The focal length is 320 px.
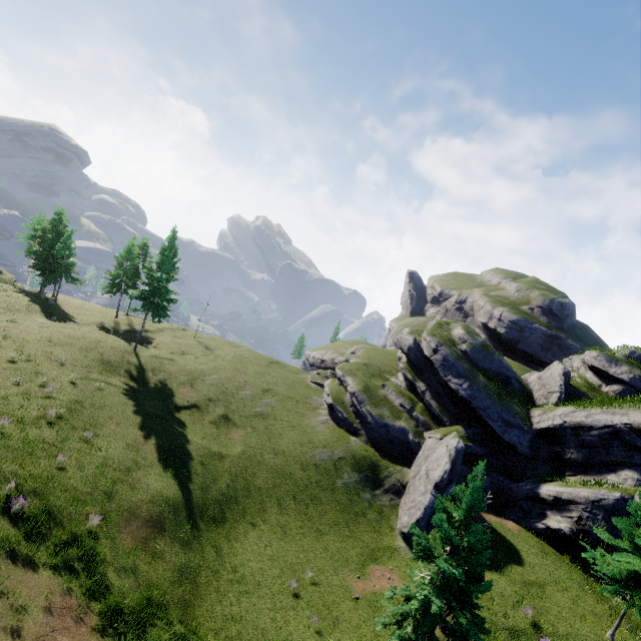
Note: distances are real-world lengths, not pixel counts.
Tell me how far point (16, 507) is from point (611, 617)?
32.4 metres

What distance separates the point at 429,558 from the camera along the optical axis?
1341cm

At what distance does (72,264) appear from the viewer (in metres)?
45.6

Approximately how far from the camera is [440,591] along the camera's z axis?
1288 cm

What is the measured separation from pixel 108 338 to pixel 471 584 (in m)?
40.5

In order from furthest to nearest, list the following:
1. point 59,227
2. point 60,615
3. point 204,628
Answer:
point 59,227
point 204,628
point 60,615

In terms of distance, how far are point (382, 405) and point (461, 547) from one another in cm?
2343

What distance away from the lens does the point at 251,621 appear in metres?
16.8

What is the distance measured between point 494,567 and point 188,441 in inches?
981

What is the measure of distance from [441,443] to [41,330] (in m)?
40.7

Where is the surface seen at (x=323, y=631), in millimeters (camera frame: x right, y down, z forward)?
(132, 16420, 16922)

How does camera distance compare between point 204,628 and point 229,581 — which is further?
point 229,581

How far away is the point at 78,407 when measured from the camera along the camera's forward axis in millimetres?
23938

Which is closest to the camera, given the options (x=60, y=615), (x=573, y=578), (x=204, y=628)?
(x=60, y=615)

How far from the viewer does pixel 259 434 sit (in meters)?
32.8

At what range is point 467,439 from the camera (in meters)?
31.5

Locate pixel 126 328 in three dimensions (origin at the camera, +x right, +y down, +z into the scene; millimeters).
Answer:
(-29705, 1151, 49125)

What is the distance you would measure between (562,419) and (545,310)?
33870 mm

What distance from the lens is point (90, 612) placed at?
12578 mm

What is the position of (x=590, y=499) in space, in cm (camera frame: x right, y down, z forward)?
(1946, 1289, 2311)

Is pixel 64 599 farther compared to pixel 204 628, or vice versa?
pixel 204 628

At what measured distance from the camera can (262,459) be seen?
2958 cm

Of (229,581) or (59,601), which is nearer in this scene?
(59,601)
